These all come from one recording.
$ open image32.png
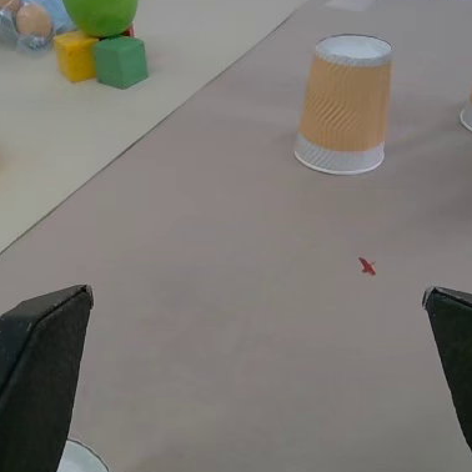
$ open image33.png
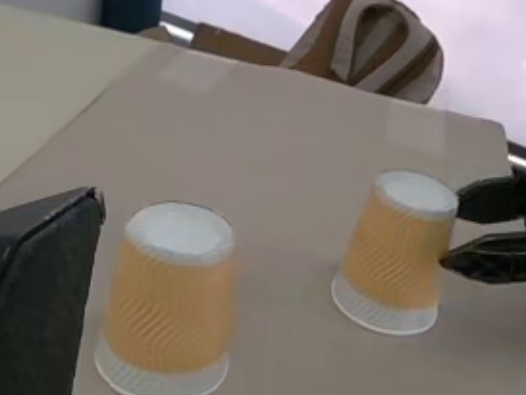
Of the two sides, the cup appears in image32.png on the right.
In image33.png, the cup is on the right.
